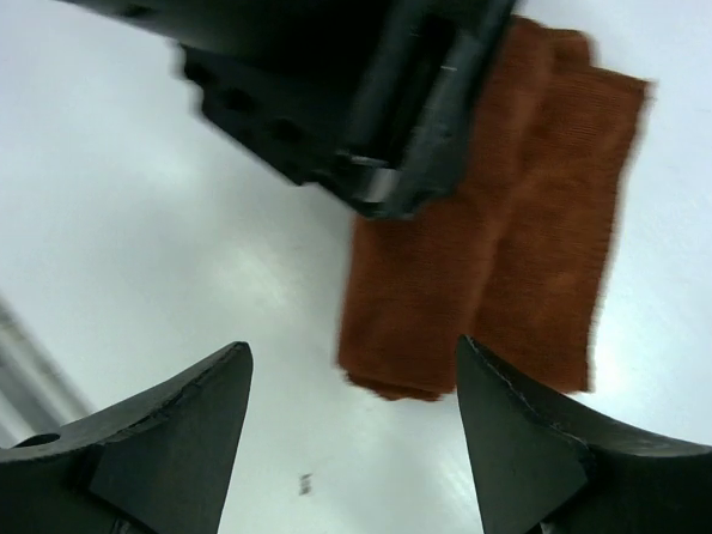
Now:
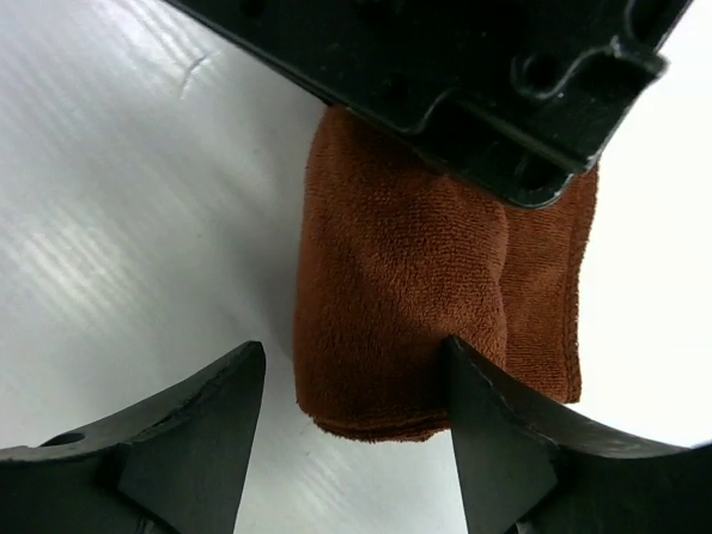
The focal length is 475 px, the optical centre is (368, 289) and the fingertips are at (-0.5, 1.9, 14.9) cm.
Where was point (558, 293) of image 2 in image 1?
[573, 296]
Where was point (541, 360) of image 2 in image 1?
[556, 352]
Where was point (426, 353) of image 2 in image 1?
[439, 345]
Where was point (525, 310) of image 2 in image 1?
[542, 309]
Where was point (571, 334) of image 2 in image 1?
[586, 331]
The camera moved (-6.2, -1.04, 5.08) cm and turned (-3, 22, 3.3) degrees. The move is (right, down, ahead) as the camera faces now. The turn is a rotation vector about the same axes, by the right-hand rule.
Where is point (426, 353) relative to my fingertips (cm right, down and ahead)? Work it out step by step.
Same point in image 1: (439, 345)
Lens distortion: small
Without the rotation = (439, 345) rotated by (3, -22, -3.3) degrees = (257, 321)
Parallax in x = 257 - 426 = -169 px
Pixels from centre = 257 - 368 = -111 px
Depth = (focal length * move right - pixels from centre * move ahead) / parallax = (475 * (-6.2) - (-111) * 5.08) / (-169) = (-2945 - (-563.88)) / (-169) = -2381.12 / (-169) = 14.1 cm
Right of the camera = (x - centre x) * depth / focal length = (426 - 368) * 14.1 / 475 = 1.7 cm
Down from the camera = (y - centre y) * depth / focal length = (353 - 289) * 14.1 / 475 = 1.9 cm
Offset = (right, down, depth) - fingertips = (1.7, 1.9, 14.1) - (-0.5, 1.9, 14.9) = (2.2, 0.0, -0.8) cm
Between the fingers? maybe
